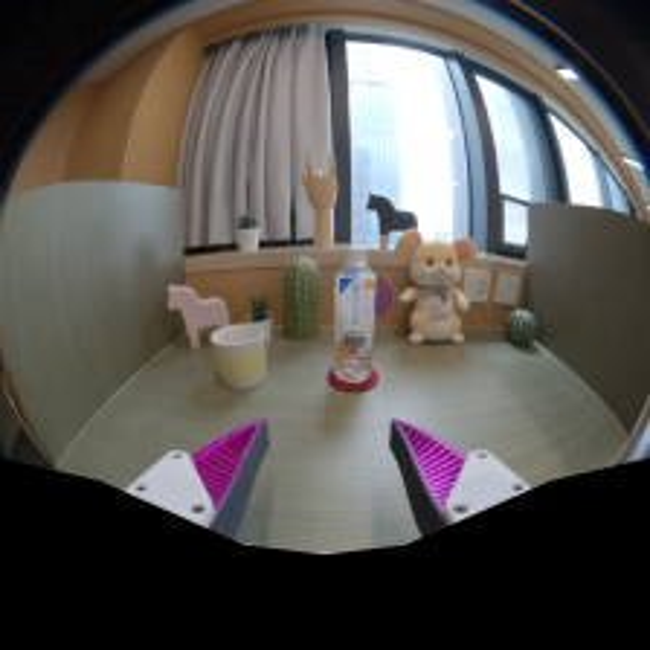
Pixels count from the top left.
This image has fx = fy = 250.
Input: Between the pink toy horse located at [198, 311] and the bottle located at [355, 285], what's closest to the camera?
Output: The nearer one is the bottle.
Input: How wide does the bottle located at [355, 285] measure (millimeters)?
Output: That'd be about 56 mm.
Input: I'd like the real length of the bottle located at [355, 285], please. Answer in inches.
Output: close to 8.1 in
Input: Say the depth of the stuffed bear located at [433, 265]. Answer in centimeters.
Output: I'd estimate 50.4 cm.
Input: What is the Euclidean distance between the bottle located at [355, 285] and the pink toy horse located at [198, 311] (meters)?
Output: They're about 0.369 m apart.
